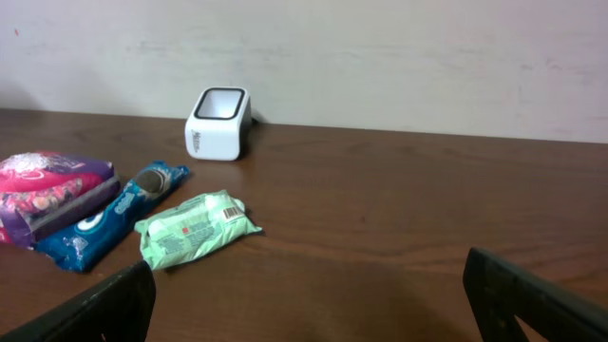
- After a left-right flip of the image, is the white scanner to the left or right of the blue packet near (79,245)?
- Left
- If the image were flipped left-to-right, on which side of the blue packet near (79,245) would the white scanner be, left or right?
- Left
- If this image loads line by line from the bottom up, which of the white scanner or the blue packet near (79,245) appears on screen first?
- The blue packet
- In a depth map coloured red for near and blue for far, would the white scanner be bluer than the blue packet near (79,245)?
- Yes
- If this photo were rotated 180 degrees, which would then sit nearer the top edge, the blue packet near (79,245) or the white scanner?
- The blue packet
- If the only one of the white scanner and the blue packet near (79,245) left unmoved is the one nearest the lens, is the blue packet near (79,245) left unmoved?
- Yes
